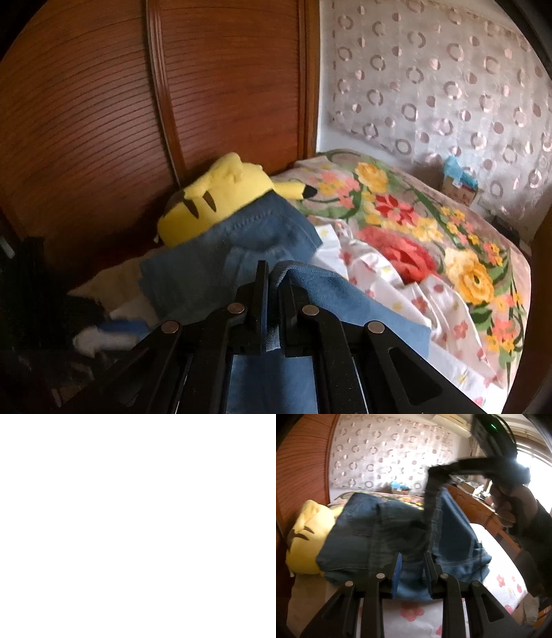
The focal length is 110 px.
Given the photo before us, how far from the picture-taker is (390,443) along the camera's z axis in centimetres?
133.5

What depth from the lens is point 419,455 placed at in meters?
1.601

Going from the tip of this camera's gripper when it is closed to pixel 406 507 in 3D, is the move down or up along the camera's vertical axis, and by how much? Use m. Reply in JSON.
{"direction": "up", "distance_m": 0.082}

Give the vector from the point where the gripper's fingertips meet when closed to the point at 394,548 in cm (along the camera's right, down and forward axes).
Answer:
(-3.6, 0.4, 7.1)

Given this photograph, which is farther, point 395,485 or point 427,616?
point 395,485

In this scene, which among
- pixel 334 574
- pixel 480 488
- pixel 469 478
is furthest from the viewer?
pixel 469 478

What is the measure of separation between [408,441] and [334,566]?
2017 millimetres

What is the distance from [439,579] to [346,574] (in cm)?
14.9

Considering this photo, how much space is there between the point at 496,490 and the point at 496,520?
4.646ft

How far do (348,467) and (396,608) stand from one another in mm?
2025

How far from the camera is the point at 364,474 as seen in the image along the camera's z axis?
5.088ft

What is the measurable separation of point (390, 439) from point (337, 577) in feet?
6.479

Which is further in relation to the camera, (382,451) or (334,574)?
(382,451)

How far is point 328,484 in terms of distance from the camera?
742mm

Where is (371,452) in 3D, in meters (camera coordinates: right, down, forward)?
(-0.688, -1.273, 1.346)

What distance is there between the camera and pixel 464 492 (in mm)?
1663

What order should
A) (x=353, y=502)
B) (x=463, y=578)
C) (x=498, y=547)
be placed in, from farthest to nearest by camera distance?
(x=498, y=547), (x=353, y=502), (x=463, y=578)

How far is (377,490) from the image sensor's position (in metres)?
1.823

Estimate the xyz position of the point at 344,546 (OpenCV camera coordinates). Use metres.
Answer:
(-0.127, 0.034, 0.165)

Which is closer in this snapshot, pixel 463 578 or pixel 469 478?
pixel 463 578

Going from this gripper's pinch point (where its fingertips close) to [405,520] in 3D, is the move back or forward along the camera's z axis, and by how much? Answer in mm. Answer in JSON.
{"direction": "forward", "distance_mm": 93}

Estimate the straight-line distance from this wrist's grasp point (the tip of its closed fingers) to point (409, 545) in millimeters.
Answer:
79

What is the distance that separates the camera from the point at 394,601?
15.9cm

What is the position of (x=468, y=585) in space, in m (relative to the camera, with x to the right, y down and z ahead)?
(0.043, 0.044, 0.064)

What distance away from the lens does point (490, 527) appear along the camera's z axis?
1216 millimetres

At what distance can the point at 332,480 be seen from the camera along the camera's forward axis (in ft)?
4.516

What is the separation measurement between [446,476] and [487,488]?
81.73 inches
